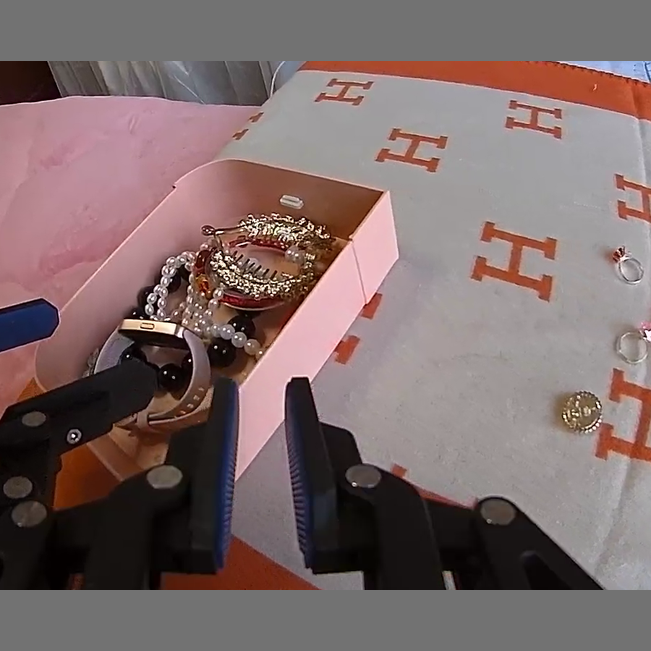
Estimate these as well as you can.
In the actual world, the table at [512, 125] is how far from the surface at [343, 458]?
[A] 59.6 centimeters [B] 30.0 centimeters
[B]

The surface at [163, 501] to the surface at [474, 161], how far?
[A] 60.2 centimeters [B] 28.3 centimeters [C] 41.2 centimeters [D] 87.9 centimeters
[B]

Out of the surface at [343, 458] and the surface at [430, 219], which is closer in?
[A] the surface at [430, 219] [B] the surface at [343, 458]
[B]

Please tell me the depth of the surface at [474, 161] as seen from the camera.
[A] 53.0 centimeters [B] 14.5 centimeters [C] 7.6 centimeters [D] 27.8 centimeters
[D]

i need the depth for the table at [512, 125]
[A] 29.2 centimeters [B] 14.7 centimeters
[A]

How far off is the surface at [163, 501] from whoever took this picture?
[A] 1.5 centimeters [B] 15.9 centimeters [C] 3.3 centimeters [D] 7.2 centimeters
[D]

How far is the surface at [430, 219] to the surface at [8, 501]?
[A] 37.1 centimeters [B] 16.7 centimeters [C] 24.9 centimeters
[C]

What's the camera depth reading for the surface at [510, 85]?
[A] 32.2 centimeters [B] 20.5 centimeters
[A]

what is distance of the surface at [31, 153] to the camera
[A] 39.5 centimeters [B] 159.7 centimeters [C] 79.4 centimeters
[C]

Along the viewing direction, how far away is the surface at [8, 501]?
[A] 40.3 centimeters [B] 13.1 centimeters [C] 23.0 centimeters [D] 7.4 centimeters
[D]

